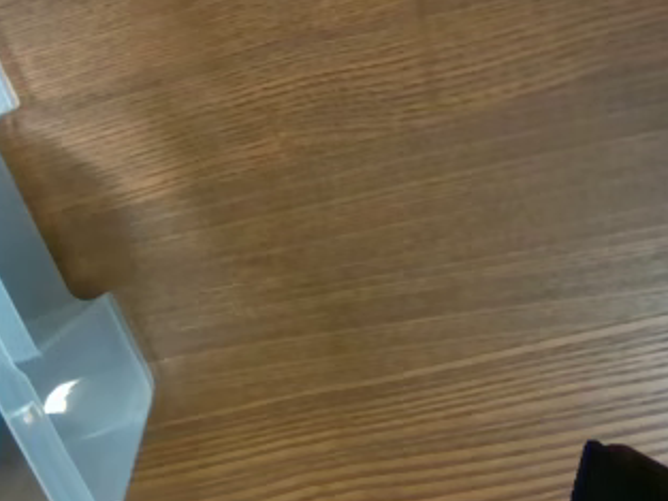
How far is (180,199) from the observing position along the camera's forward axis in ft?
1.09

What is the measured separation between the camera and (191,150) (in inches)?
12.89

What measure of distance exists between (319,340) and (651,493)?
27.4 centimetres

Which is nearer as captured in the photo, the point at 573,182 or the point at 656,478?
the point at 656,478

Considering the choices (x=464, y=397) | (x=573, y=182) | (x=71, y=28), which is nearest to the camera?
(x=71, y=28)

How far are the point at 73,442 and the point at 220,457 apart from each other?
0.406 ft

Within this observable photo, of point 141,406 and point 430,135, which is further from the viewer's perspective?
point 141,406

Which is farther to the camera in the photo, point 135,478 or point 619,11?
point 135,478

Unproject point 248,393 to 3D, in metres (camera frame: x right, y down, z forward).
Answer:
(-0.045, 0.074, 0.362)

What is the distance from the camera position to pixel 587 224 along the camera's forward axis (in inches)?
13.32

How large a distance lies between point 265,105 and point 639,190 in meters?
0.18

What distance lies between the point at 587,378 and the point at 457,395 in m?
0.06

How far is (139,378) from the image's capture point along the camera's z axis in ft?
1.17

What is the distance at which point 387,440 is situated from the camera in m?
0.37

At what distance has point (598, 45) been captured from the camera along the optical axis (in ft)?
1.04

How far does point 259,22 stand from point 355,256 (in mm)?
120

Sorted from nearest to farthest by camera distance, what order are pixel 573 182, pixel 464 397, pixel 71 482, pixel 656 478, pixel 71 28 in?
1. pixel 656 478
2. pixel 71 482
3. pixel 71 28
4. pixel 573 182
5. pixel 464 397

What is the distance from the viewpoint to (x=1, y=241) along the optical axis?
1.001 feet

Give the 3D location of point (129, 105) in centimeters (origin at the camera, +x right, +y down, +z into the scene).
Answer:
(-9.8, -7.0, 32.1)

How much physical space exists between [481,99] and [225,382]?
0.621 feet

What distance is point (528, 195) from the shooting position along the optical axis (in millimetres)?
334

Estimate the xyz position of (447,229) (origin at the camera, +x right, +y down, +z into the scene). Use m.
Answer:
(0.053, -0.010, 0.339)

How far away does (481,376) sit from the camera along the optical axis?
1.179ft
